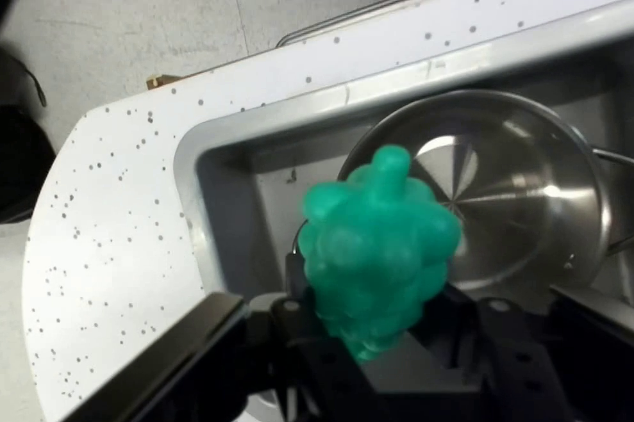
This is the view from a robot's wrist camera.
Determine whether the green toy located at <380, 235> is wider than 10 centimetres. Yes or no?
no
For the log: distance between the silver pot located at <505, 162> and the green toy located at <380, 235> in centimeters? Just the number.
17.3
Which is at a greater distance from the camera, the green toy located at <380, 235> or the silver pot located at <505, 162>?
silver pot
